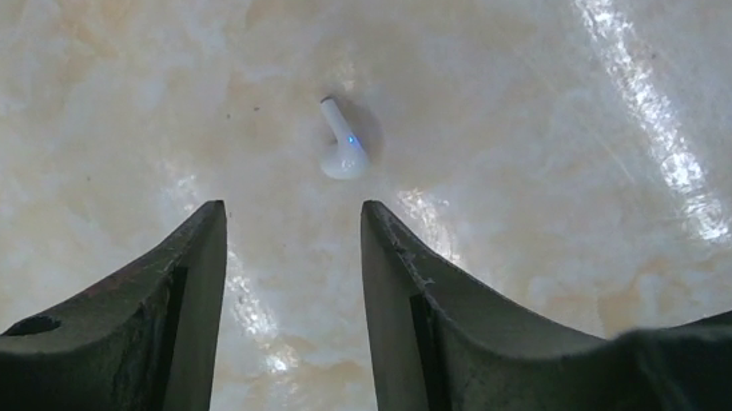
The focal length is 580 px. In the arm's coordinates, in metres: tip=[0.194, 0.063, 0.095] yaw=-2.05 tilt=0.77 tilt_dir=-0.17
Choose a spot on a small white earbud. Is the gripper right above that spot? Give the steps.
Small white earbud: pixel (345, 163)
Spot straight below the gripper: (357, 154)
Gap right in the image ≈ -0.005 m
Gap up in the image ≈ -0.004 m
Image right, in the arm's axes = (cos(yaw), sin(yaw)) = (cos(-2.05), sin(-2.05)) = (-0.461, -0.887)
Image up, in the arm's axes = (-sin(yaw), cos(yaw)) = (0.887, -0.461)
Move = gap right · image right + gap up · image up = -0.005 · (-0.461, -0.887) + (-0.004) · (0.887, -0.461) = (-0.001, 0.006) m
New position = tip + move = (0.194, 0.063) + (-0.001, 0.006) = (0.193, 0.069) m
Length of the move = √((-0.001)² + 0.006²) = 0.006 m
Lined up (within 0.02 m)? 0.006 < 0.02, so yes
